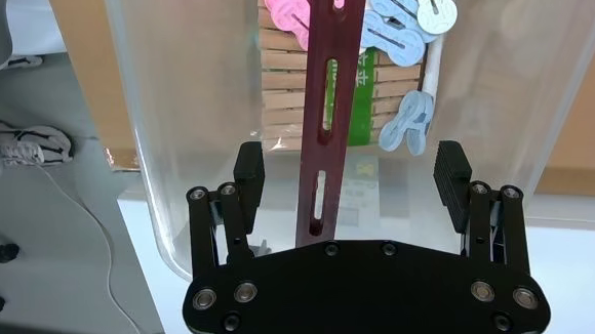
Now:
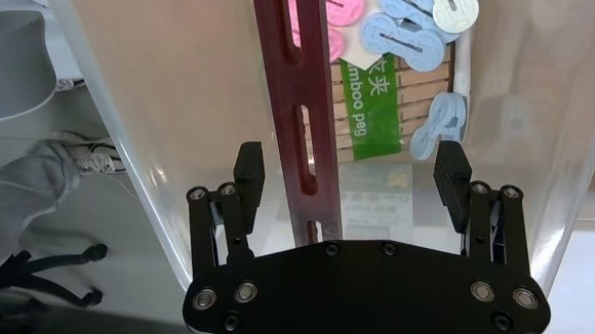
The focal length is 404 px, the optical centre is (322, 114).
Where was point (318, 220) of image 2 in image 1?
[325, 171]
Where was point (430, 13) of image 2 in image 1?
[414, 15]
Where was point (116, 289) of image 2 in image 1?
[24, 295]
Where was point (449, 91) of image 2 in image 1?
[419, 90]
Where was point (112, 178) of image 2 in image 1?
[40, 170]
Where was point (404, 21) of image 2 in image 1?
[390, 19]
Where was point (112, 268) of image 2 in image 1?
[21, 272]
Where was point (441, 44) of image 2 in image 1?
[422, 43]
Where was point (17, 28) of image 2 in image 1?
out of view
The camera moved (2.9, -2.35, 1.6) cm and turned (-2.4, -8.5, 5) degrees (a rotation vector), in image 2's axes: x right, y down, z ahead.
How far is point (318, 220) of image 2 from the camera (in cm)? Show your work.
Match in image 1: (325, 171)
Lens distortion: small
Without the rotation = (325, 171) rotated by (2.4, 8.5, -5) degrees = (390, 151)
Disparity in x = 390 - 318 = 72 px
Pixels from centre = 390 - 322 = 68 px
Depth = (focal length × move right - pixels from centre × move ahead) / disparity = (404 × 2.9 - 68 × 1.6) / 72 = (1171.6 - 108.8) / 72 = 1062.8 / 72 = 14.8 cm
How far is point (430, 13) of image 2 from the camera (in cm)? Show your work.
Match in image 1: (414, 15)
Lens distortion: small
Without the rotation = (414, 15) rotated by (2.4, 8.5, -5) degrees = (471, -19)
Disparity in x = 471 - 430 = 41 px
Pixels from centre = 471 - 322 = 149 px
Depth = (focal length × move right - pixels from centre × move ahead) / disparity = (404 × 2.9 - 149 × 1.6) / 41 = (1171.6 - 238.4) / 41 = 933.2 / 41 = 22.8 cm
